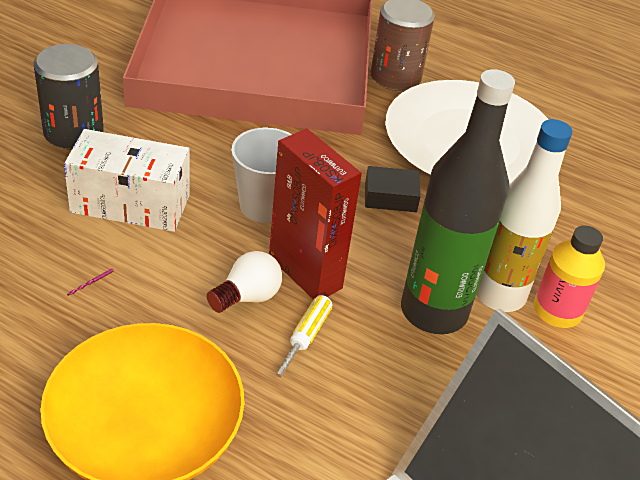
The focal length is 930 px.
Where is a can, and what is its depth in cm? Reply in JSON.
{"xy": [401, 44], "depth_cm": 124.7}
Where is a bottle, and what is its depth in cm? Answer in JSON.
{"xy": [460, 216], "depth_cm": 87.1}
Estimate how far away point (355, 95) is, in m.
1.28
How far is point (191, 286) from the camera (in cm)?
100.4
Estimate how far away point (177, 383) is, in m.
0.90
